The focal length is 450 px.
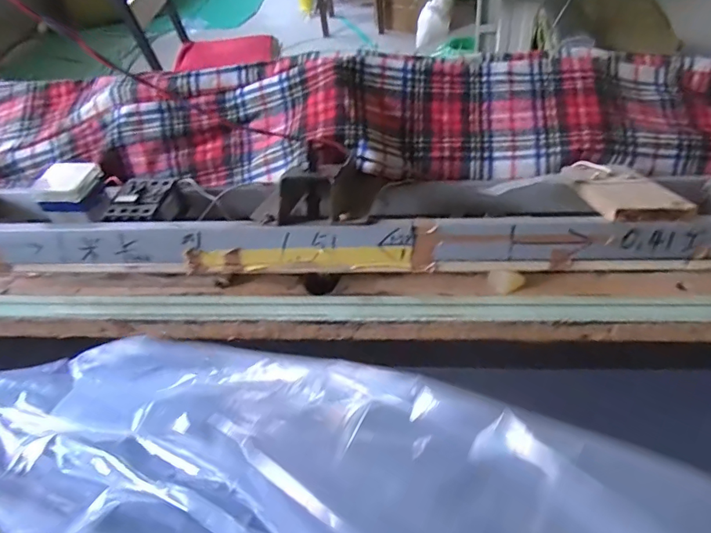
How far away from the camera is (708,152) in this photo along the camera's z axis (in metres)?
0.55

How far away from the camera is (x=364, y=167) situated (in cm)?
58.5

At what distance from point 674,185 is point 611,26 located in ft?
6.14

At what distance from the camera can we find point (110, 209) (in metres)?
0.50

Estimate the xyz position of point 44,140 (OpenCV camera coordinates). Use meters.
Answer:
(-0.459, -0.188, 0.676)

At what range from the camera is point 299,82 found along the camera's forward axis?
609 millimetres

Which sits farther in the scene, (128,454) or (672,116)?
(672,116)

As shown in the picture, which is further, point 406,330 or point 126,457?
point 406,330

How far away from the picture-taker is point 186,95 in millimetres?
630

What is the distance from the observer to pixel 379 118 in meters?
0.59

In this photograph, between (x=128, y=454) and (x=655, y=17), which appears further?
(x=655, y=17)

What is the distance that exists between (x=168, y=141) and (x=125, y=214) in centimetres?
18.8

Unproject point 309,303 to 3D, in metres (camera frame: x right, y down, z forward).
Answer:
(-0.051, 0.040, 0.511)

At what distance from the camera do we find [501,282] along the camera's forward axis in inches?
19.56

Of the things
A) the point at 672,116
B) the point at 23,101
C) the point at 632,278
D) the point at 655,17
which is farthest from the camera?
the point at 655,17

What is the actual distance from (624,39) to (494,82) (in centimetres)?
179.7

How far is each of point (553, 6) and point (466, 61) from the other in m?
1.32

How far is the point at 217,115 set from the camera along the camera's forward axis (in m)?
0.64

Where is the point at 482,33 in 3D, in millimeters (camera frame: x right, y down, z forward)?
(734, -1343, 2441)

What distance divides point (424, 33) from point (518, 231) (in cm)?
185.4

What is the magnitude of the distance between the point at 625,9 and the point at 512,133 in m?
2.03

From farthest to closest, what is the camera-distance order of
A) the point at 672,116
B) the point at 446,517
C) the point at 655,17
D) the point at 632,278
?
the point at 655,17 > the point at 672,116 > the point at 632,278 > the point at 446,517

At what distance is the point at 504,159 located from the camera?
581mm
